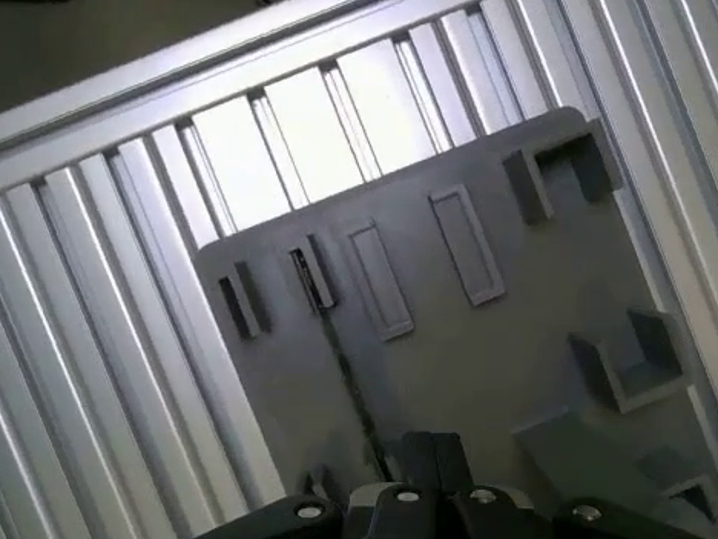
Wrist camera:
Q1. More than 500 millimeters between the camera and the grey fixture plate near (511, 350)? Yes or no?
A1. No

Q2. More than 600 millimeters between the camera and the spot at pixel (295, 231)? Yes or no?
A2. No

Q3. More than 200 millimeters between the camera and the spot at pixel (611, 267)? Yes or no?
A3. Yes

